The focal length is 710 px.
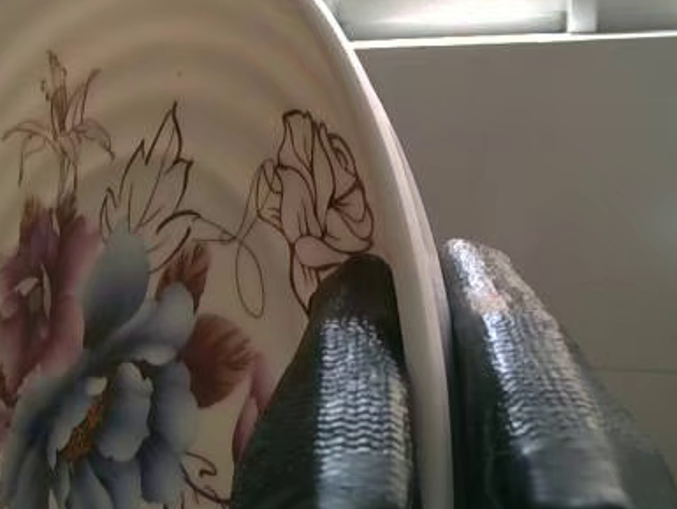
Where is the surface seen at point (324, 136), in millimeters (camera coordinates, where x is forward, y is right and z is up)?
(114, -2, 19)

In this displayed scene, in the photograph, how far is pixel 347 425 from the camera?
6.2 centimetres

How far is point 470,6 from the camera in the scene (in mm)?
554

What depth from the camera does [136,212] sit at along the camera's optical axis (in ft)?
0.507

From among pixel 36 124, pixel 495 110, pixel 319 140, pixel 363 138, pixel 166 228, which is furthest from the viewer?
pixel 495 110

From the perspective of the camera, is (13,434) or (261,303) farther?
(13,434)

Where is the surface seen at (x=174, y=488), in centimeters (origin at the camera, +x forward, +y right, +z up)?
(13.2, -3.0, -4.2)

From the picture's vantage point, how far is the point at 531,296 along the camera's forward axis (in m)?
0.077

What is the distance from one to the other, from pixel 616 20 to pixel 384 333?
534 mm

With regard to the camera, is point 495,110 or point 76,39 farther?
point 495,110

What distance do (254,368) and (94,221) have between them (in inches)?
2.49

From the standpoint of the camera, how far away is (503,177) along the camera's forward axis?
0.498m

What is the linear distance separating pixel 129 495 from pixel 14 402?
5.1 cm

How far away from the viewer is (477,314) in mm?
73

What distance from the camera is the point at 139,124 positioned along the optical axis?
15.8cm

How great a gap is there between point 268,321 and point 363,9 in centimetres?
50.2

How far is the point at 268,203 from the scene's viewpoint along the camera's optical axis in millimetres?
128

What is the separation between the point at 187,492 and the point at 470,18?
503 millimetres

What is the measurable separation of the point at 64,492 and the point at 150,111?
0.269 feet

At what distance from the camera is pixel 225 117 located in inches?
5.43

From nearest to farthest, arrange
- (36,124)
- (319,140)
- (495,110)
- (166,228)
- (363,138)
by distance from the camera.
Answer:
(363,138) → (319,140) → (166,228) → (36,124) → (495,110)

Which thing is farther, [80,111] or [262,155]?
[80,111]

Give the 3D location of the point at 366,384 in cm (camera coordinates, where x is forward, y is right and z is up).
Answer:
(6.6, 0.3, -1.2)
